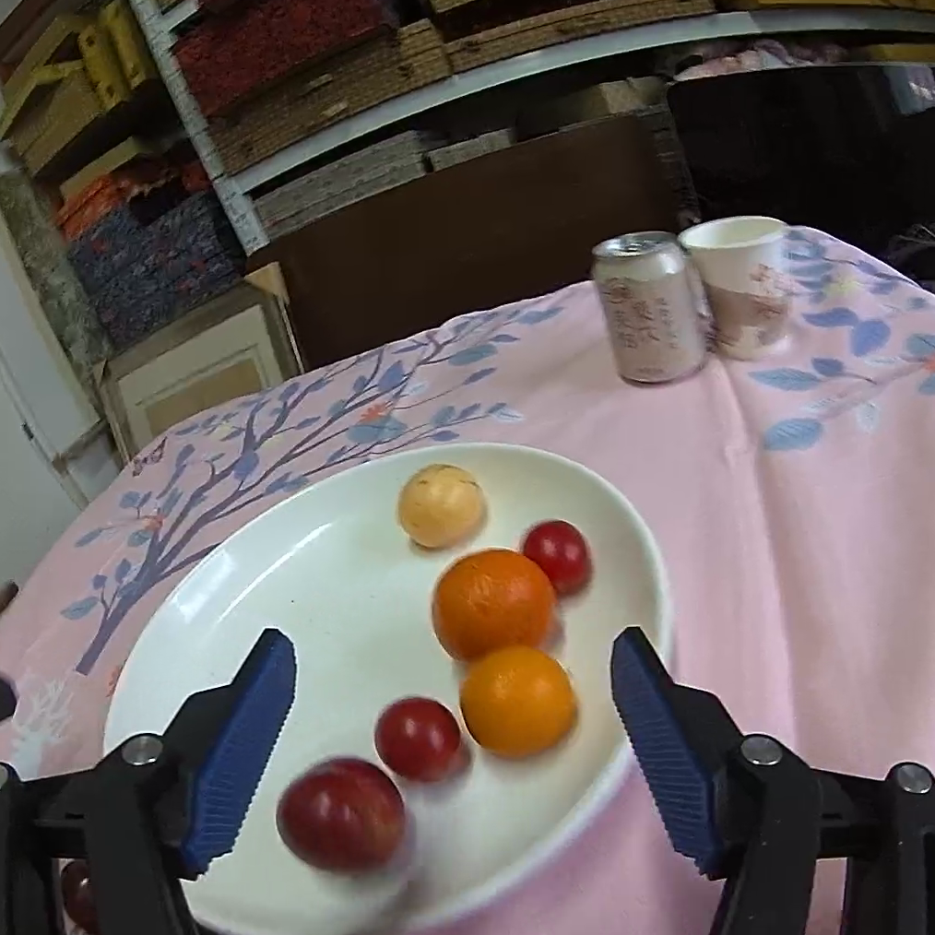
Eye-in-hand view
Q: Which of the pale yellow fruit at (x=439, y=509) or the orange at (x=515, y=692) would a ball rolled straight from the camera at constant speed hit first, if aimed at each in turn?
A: the orange
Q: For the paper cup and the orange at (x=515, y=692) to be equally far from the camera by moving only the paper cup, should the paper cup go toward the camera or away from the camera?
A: toward the camera
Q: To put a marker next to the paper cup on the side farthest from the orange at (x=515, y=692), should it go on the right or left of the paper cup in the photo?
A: right
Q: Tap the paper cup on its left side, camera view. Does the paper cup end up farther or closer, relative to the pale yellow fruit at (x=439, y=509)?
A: farther
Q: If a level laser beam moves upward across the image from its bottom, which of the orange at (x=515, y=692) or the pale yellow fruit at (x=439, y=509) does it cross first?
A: the orange
